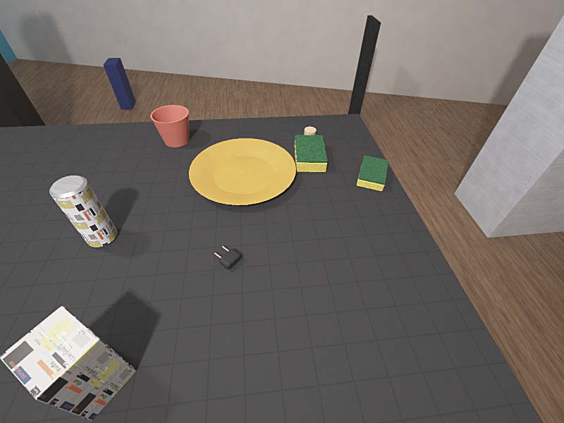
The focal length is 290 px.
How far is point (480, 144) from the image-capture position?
2.24 m

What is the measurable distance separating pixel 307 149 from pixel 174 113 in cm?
36.9

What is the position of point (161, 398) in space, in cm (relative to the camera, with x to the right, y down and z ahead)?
(-15.6, 24.3, 37.9)

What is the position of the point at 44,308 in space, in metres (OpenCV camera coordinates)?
(-0.373, 0.153, 0.459)

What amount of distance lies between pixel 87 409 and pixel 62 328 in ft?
0.36

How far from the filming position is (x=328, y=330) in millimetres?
444

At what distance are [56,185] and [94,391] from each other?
0.31 meters

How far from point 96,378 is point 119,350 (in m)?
0.09

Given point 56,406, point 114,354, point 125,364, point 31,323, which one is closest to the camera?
point 56,406

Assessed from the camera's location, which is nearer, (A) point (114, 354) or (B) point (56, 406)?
(B) point (56, 406)

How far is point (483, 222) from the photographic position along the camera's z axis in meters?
1.62

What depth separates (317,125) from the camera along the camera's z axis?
2.818 ft

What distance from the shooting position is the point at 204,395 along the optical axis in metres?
0.38

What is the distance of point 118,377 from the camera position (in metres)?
0.37

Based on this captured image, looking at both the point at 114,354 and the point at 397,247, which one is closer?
the point at 114,354

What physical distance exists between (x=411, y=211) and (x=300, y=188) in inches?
9.57

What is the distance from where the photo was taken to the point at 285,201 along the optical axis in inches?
25.03

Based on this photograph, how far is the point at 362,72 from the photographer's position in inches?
78.97

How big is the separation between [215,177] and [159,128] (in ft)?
0.65

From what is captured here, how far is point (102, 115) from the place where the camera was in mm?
2415

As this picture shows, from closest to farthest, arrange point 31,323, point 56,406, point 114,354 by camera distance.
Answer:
point 56,406 → point 114,354 → point 31,323

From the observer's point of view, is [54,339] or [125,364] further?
[125,364]

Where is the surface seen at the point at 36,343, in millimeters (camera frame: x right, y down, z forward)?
(-261, 141, 310)
